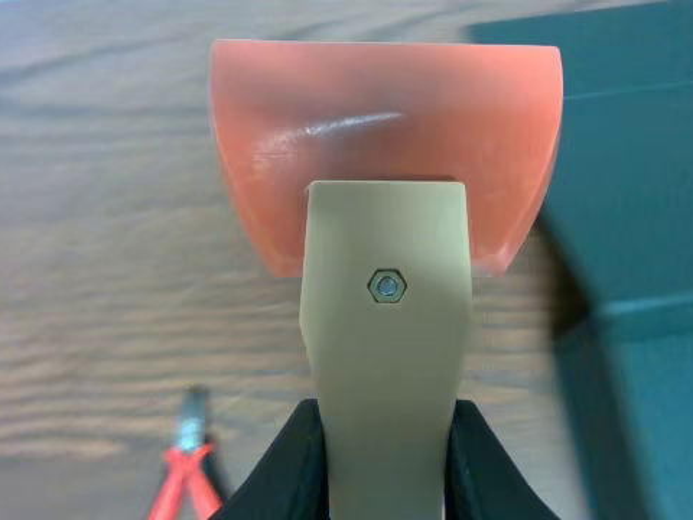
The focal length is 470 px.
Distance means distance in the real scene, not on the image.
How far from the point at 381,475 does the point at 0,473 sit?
10.86 inches

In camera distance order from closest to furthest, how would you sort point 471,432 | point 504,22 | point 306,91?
point 471,432 < point 306,91 < point 504,22

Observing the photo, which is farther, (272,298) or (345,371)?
(272,298)

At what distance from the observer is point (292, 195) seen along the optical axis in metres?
0.097

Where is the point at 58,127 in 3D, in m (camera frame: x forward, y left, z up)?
(0.345, 0.198, 0.092)

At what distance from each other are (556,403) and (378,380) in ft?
0.679

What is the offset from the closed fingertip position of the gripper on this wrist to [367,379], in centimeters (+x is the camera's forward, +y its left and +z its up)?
(-1.7, 0.5, 1.4)

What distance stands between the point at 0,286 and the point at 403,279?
1.037ft

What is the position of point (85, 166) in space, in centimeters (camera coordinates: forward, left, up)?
(33.1, 17.3, 6.2)

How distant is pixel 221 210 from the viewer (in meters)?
0.308

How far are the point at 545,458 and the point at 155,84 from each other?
0.352 m

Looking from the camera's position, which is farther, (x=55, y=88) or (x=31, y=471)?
(x=55, y=88)

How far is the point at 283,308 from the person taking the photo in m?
0.280

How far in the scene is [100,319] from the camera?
291mm

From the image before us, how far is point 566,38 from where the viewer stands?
32.6 centimetres

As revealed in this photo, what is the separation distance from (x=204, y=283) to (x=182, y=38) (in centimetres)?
19.7

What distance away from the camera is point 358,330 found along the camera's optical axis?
7.8 cm

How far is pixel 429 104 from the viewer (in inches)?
3.66

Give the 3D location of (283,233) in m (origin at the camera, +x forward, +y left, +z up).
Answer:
(0.099, 0.013, 0.006)

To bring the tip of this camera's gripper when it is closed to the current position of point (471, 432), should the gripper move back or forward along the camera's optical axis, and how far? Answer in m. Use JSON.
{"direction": "back", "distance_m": 0.019}

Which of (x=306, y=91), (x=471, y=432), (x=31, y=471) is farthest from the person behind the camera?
(x=31, y=471)

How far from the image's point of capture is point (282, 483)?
63 mm

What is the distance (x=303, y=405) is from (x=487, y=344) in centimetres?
19.3

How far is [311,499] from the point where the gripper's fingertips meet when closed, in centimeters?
2.9

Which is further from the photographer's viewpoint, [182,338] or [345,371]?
[182,338]

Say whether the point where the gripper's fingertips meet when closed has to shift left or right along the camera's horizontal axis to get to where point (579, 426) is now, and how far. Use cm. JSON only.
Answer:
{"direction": "right", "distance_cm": 11.6}

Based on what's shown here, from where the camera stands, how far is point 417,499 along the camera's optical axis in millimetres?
80
